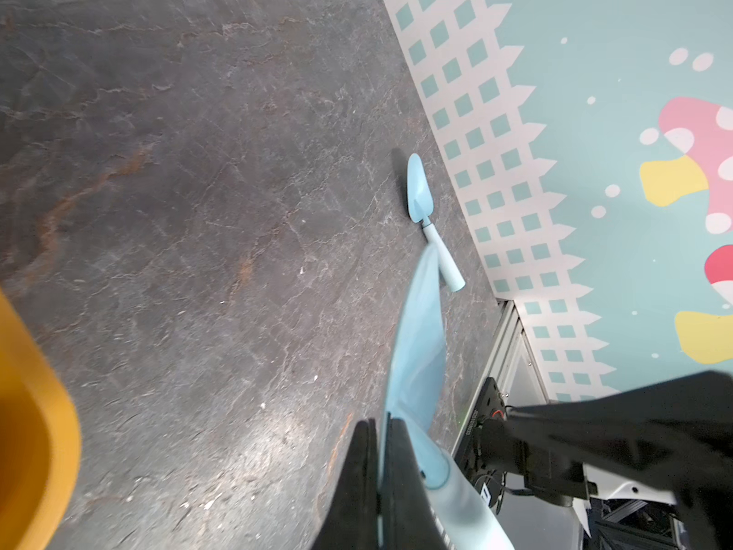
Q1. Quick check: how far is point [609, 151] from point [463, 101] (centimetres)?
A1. approximately 25.6 centimetres

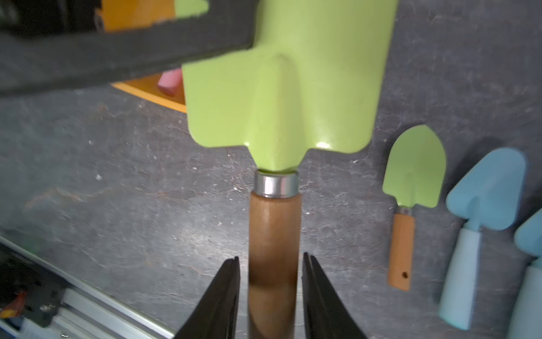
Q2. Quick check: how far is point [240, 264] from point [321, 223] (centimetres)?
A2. approximately 12.9 centimetres

